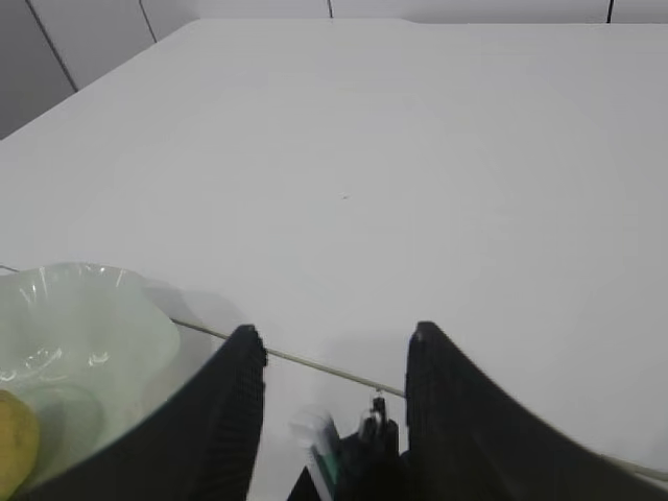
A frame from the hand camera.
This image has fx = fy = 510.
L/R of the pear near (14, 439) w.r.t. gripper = Left
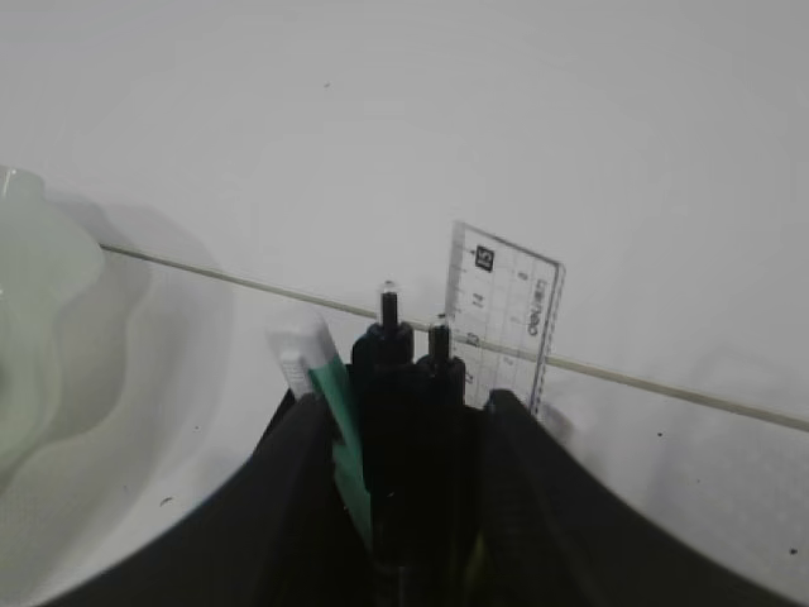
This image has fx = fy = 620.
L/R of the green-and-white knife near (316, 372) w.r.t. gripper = Left
